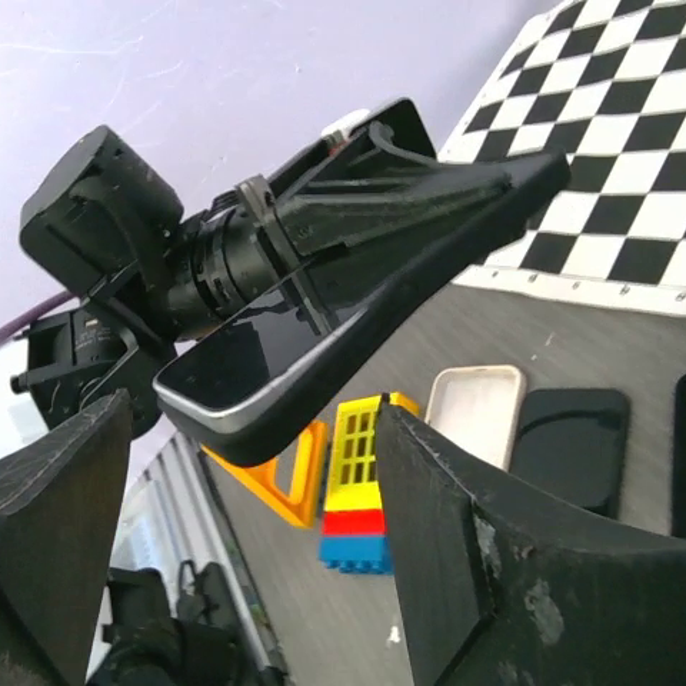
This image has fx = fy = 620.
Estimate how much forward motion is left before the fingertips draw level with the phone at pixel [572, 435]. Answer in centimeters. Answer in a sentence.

Looking down the gripper's axis, the fingertips are behind the phone at pixel [572, 435] by 13.2 cm.

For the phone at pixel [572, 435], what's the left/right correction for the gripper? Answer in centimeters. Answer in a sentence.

With respect to the gripper tips, the lateral displacement of the phone at pixel [572, 435] is 20.9 cm to the right.

